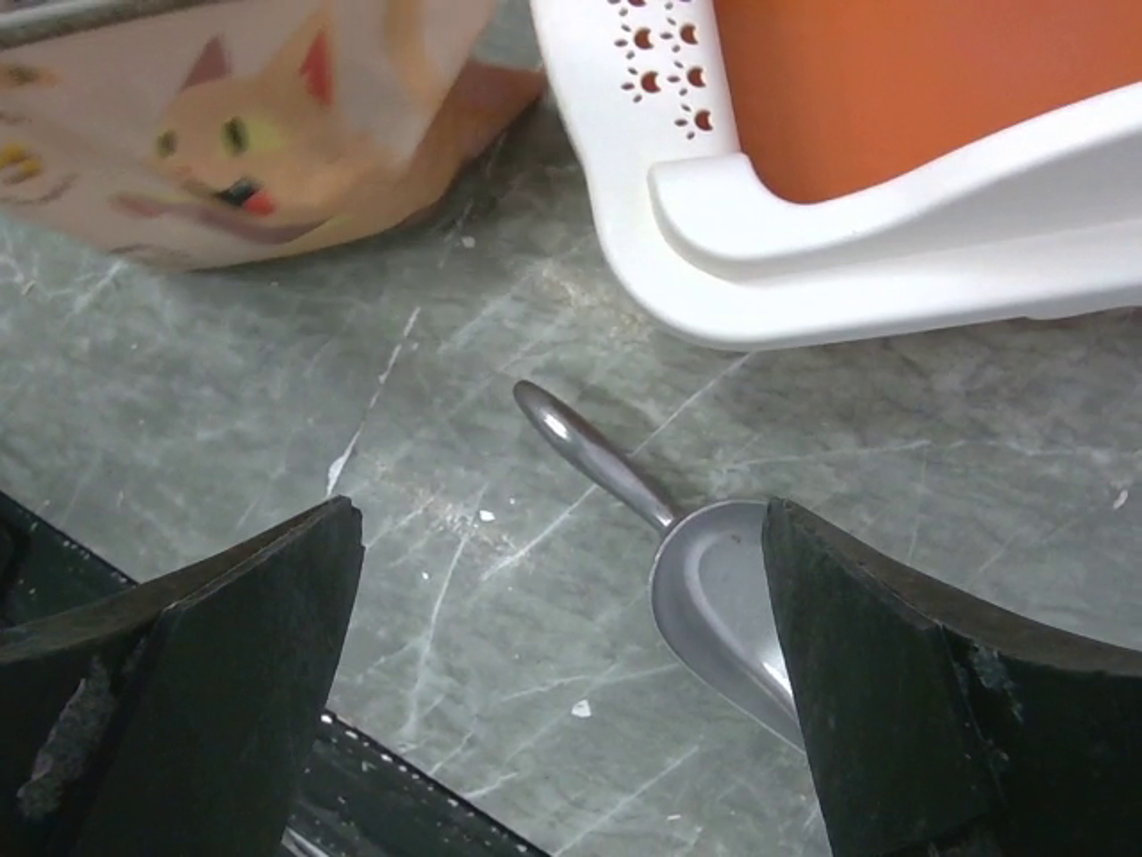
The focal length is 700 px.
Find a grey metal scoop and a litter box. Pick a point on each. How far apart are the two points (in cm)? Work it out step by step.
Grey metal scoop: pixel (711, 607), depth ~ 33.6 cm
Litter box: pixel (898, 147), depth ~ 32.6 cm
Difference in the image plane ~ 23.4 cm
Depth difference = 33.6 - 32.6 = 1.0 cm
Total distance = sqrt(difference in the image plane**2 + depth difference**2) = sqrt(23.4**2 + 1.0**2) = 23.4 cm
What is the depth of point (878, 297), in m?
0.219
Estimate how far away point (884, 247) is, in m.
0.207
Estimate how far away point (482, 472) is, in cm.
36.0
